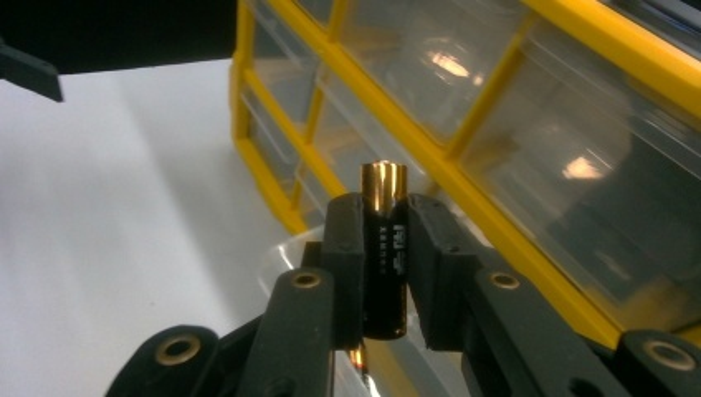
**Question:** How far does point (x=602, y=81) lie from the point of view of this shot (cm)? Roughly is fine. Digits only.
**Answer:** 13

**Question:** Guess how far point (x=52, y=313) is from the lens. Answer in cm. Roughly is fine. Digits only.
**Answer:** 29

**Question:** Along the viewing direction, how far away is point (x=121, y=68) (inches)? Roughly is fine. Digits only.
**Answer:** 19

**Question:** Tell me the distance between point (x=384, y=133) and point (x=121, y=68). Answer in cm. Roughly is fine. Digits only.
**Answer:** 45

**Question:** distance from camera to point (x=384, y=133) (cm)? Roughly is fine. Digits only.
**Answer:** 23

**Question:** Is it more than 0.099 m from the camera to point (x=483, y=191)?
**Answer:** Yes

